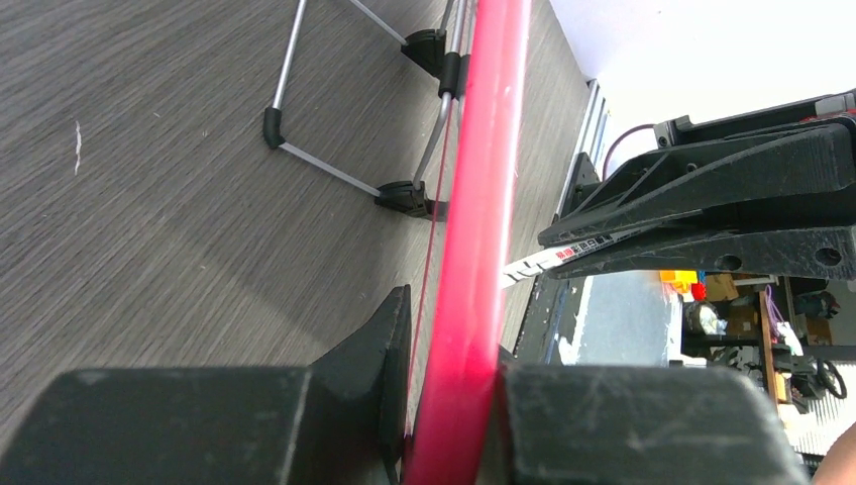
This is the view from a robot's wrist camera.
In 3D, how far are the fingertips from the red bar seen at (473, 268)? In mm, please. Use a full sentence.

Measured from the fingertips, the red bar seen at (473, 268) is 83 mm away.

